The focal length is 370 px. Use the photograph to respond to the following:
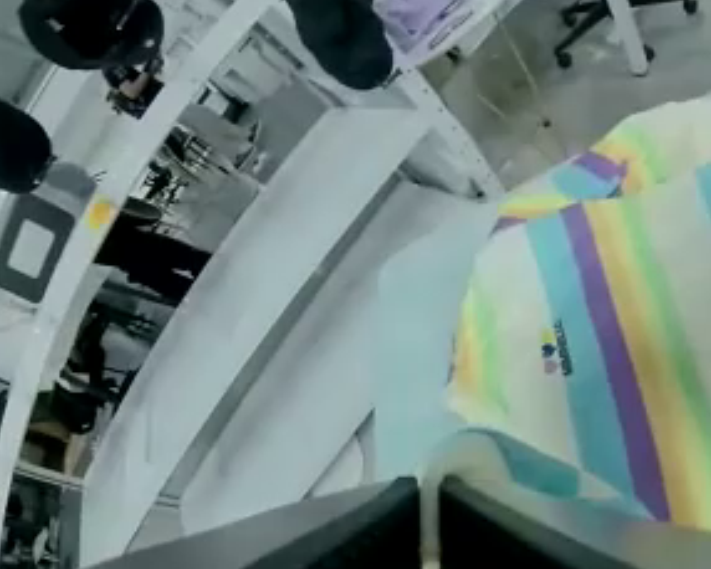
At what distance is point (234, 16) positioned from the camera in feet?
1.902

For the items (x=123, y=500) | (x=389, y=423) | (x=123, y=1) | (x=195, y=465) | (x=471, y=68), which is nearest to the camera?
(x=389, y=423)

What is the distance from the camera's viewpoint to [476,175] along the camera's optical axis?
93.5 cm

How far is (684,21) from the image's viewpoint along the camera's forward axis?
1.016 m

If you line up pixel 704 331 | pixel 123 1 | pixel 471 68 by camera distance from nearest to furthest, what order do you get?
1. pixel 704 331
2. pixel 123 1
3. pixel 471 68

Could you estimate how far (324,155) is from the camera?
105.3cm

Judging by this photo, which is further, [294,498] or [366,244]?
[366,244]

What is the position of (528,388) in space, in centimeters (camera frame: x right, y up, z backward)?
(15.2, -9.4, -30.2)

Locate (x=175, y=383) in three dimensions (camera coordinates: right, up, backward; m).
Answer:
(-0.521, -0.278, -1.026)

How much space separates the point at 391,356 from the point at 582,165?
1.024ft

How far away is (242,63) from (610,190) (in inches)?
178.14

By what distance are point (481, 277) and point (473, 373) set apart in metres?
0.098

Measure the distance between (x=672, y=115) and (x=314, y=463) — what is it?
123.6cm

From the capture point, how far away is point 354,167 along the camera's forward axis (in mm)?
882

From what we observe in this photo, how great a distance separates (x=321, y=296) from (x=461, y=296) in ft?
3.808

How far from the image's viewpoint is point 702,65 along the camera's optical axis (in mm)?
900

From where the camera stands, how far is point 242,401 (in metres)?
1.627

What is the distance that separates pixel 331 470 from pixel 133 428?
696mm

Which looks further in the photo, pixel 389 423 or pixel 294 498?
pixel 294 498

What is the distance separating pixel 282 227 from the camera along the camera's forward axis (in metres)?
0.997

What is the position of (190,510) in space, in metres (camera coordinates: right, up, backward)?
(-0.811, -1.049, -1.567)

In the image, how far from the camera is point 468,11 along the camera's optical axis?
78.1cm

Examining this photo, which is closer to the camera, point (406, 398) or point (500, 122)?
point (406, 398)
